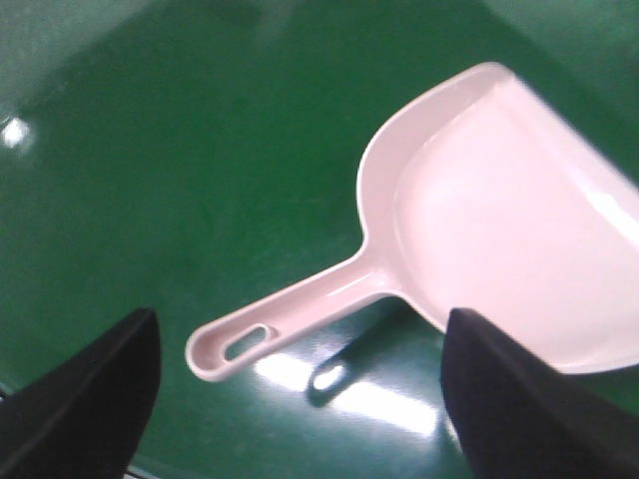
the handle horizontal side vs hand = Right.
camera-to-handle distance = 29.3 cm.
